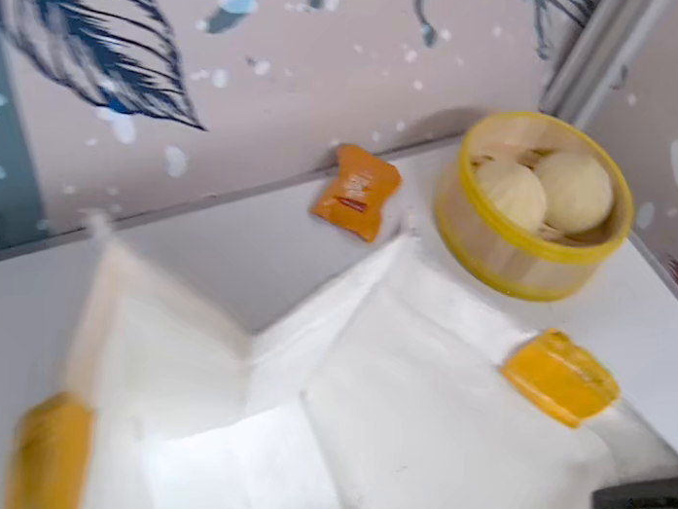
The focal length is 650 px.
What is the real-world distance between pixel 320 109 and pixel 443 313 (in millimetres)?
376

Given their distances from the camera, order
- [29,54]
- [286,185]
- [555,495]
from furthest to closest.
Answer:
[286,185], [29,54], [555,495]

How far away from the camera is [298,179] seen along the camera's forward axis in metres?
0.663

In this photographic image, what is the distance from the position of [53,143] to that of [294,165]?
0.762ft

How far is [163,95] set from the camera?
532mm

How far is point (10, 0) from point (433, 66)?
39.1cm

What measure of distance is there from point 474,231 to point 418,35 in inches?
7.30

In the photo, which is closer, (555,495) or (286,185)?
(555,495)

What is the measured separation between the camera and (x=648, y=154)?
73.3 cm

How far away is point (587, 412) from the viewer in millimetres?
267

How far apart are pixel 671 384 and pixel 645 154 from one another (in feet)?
0.845

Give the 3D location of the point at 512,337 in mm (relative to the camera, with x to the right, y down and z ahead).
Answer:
(71, 34, 274)

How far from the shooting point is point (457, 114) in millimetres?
745

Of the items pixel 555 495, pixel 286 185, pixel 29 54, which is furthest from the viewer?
pixel 286 185

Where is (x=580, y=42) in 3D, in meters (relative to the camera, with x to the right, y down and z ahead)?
(0.253, -0.204, 0.737)

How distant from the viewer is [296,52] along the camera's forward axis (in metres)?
0.575

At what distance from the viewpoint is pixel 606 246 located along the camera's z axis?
0.574m

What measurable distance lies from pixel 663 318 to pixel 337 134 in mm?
351

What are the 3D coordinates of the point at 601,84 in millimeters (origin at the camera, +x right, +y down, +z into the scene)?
(282, -167, 751)

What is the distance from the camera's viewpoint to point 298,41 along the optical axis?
1.869 feet

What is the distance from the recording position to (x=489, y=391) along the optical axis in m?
0.293
